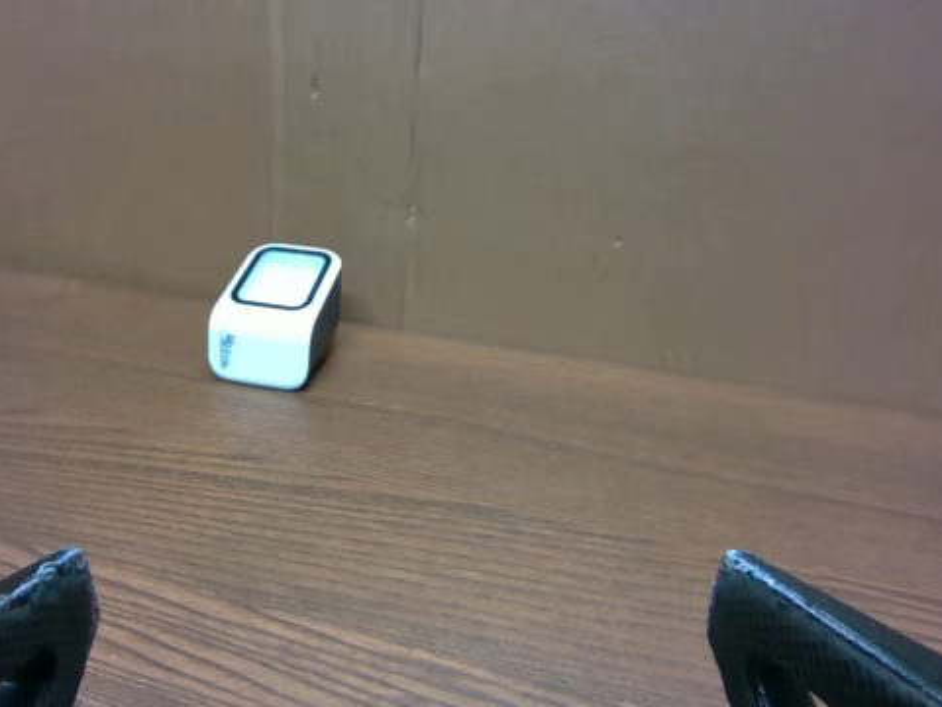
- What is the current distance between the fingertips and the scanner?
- 44.3 cm
